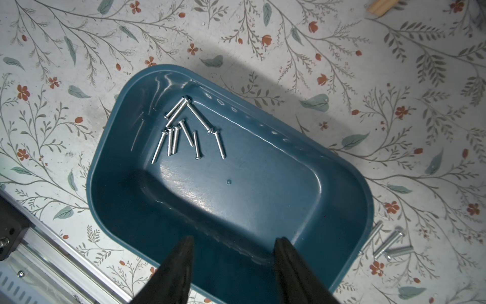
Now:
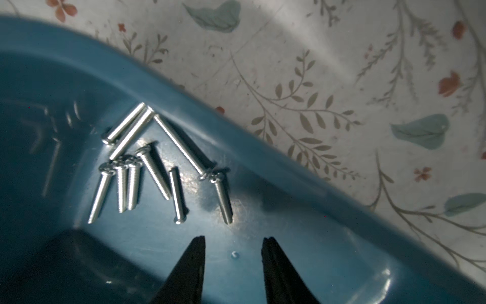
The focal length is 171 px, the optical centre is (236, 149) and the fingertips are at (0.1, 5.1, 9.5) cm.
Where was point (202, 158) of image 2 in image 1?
[208, 123]
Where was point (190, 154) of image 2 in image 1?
[203, 121]
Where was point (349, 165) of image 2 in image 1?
[284, 123]
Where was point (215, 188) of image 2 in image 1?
[215, 137]
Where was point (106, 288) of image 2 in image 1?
[156, 204]
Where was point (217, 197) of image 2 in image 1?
[217, 143]
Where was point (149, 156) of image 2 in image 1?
[183, 124]
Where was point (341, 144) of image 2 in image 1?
[277, 112]
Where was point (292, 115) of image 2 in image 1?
[250, 100]
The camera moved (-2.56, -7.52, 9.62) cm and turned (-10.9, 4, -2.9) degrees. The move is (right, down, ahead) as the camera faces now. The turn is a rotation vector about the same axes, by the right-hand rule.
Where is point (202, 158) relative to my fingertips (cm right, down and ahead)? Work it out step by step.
In image 1: (208, 123)
Lens distortion: small
Corrected for the turn = (208, 123) rotated by (10.9, -4, 2.9) degrees = (196, 86)
Disparity in y = 86 - 158 = -72 px
Pixels from centre = 86 - 149 = -63 px
Depth = (focal length × move down - pixels from centre × move ahead) / disparity = (171 × (-7.52) - (-63) × 9.62) / (-72) = (-1285.92 - (-606.06)) / (-72) = -679.86 / (-72) = 9.4 cm
Right of the camera = (x - centre x) × depth / focal length = (202 - 236) × 9.4 / 171 = -1.9 cm
Down from the camera = (y - centre y) × depth / focal length = (158 - 149) × 9.4 / 171 = 0.5 cm
Offset = (right, down, depth) - fingertips = (-1.9, 0.5, 9.4) - (0.1, 5.1, 9.5) = (-2.0, -4.6, -0.1) cm
If I closed now, would that point be between the fingertips? no
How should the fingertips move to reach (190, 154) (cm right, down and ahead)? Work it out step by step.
In image 1: (203, 121)
Lens distortion: small
Corrected for the turn = (203, 121) rotated by (10.9, -4, 2.9) degrees = (191, 83)
Disparity in y = 83 - 154 = -71 px
Pixels from centre = 83 - 149 = -66 px
Depth = (focal length × move down - pixels from centre × move ahead) / disparity = (171 × (-7.52) - (-66) × 9.62) / (-71) = (-1285.92 - (-634.92)) / (-71) = -651 / (-71) = 9.2 cm
Right of the camera = (x - centre x) × depth / focal length = (190 - 236) × 9.2 / 171 = -2.5 cm
Down from the camera = (y - centre y) × depth / focal length = (154 - 149) × 9.2 / 171 = 0.3 cm
Offset = (right, down, depth) - fingertips = (-2.5, 0.3, 9.2) - (0.1, 5.1, 9.5) = (-2.6, -4.8, -0.3) cm
If I closed now, would that point be between the fingertips? no
